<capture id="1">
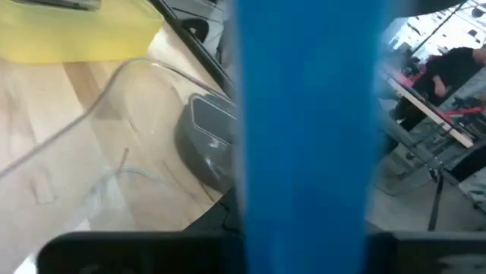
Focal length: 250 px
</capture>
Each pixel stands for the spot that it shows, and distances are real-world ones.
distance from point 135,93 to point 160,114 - 42 mm
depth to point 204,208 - 247 mm
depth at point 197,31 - 524 mm
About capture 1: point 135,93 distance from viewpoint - 311 mm
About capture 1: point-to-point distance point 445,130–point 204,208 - 2761 mm
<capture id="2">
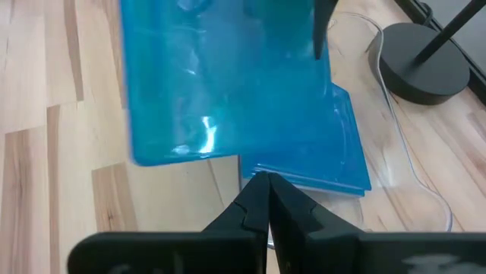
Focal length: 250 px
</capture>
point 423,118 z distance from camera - 374 mm
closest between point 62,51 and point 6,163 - Point 6,163
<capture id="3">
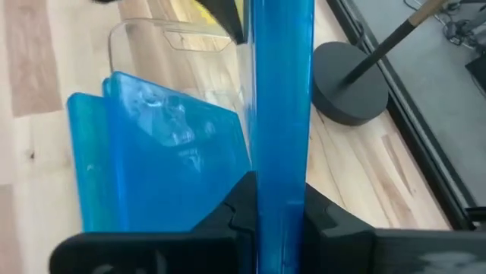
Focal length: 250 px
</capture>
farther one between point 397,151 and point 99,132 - Point 397,151
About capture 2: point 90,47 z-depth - 359 mm
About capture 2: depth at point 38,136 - 292 mm
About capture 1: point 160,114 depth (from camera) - 309 mm
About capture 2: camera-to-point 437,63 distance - 388 mm
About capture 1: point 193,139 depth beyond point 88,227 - 89 mm
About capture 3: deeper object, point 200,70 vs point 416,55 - Point 416,55
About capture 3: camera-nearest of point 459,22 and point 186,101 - Point 186,101
